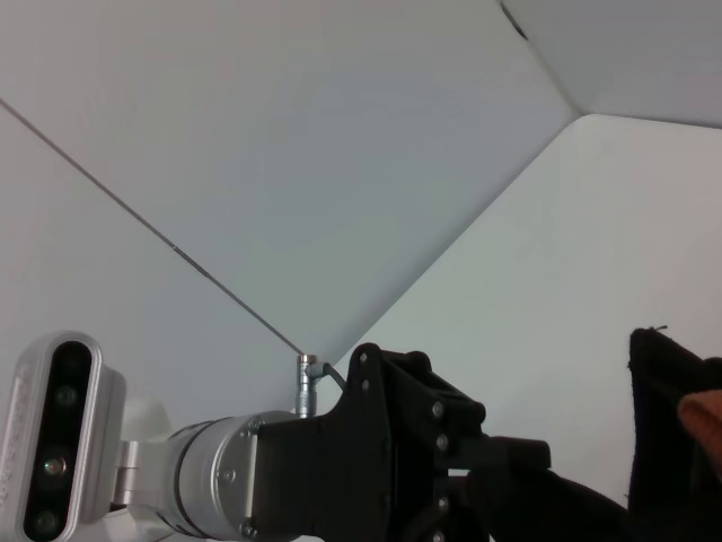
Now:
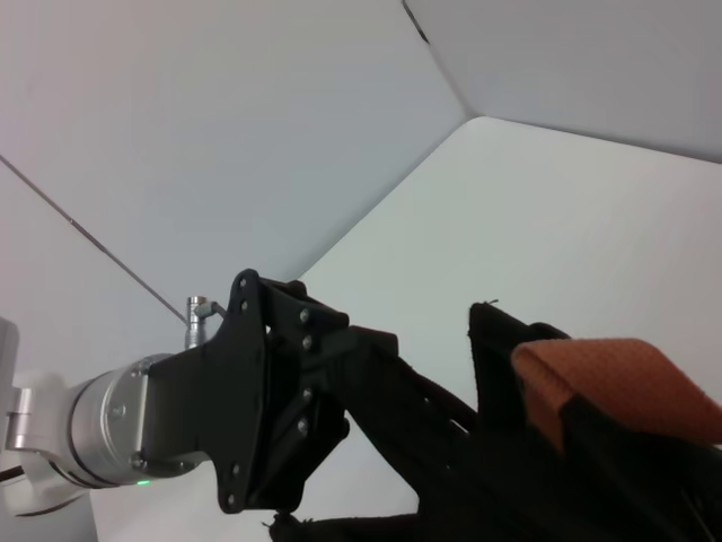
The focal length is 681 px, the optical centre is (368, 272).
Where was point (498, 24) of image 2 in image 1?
[605, 13]
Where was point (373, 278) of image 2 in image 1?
[477, 293]
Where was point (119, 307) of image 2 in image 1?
[222, 331]
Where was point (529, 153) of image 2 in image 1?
[647, 150]
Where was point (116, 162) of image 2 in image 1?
[214, 187]
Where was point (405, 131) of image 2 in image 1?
[506, 135]
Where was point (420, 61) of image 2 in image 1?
[519, 60]
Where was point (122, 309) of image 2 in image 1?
[225, 333]
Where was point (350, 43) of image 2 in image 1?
[444, 48]
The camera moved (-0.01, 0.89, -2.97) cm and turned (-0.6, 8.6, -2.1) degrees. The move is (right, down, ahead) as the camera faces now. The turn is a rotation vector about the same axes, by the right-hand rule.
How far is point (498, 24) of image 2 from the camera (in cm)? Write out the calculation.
In image 1: (605, 13)
Lens distortion: small
Without the rotation = (605, 13) rotated by (0.6, -8.6, 2.1) degrees = (505, 22)
Parallax in x = 505 − 498 = 7 px, too small to triangulate
Estimated depth ≈ 62.0 cm
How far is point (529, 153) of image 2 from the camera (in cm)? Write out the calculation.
In image 1: (647, 150)
Lens distortion: small
Without the rotation = (647, 150) rotated by (0.6, -8.6, 2.1) degrees = (538, 157)
Parallax in x = 538 − 529 = 9 px, too small to triangulate
Estimated depth ≈ 68.2 cm
